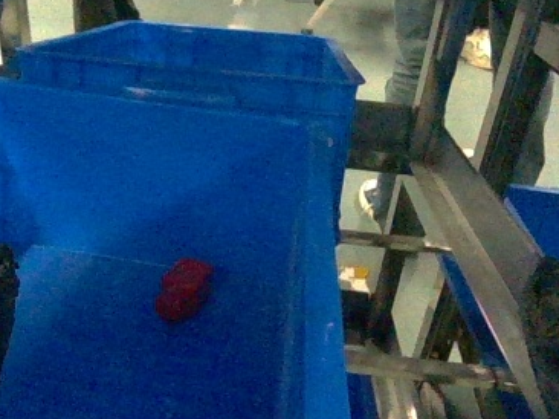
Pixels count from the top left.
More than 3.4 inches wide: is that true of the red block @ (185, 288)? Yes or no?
No.
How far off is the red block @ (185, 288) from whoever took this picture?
The red block @ (185, 288) sits about 49.5 centimetres away.
